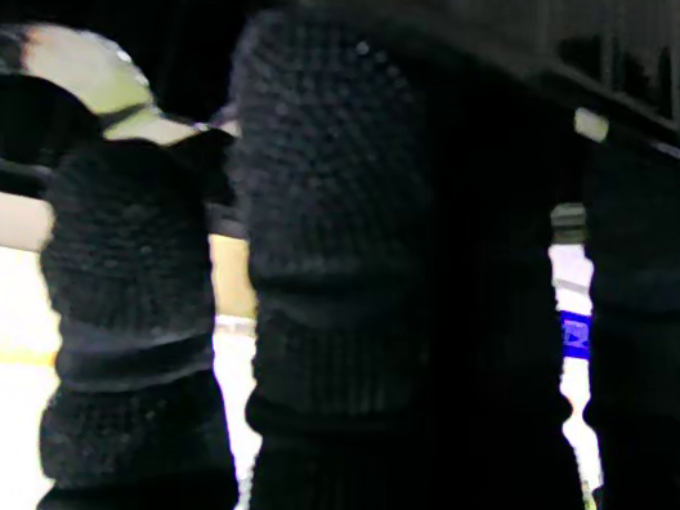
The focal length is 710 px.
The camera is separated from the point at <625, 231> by 4.2 inches.
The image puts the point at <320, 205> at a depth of 3.0 inches.
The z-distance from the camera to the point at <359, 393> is 3.4 inches.
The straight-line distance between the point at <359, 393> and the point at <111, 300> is 1.3 inches.
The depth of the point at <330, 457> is 3.5 inches.
